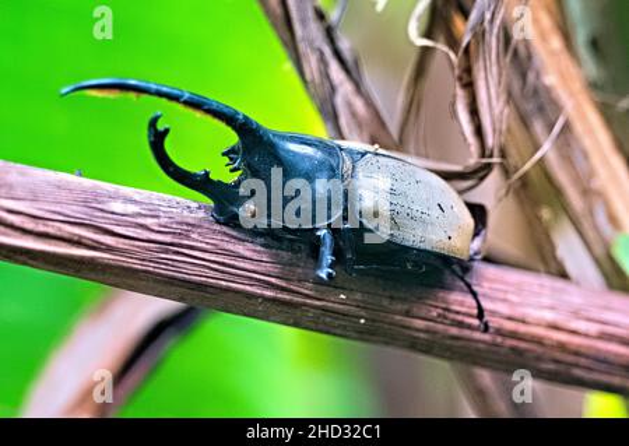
The depth of the black beetle at (347, 213) is 282 mm.
Pixel (266, 283) appears at a camera distance of 275 mm.
The depth of pixel (322, 299) is 281 mm.
From where the picture was taken, pixel (102, 238) is about 261 mm away.
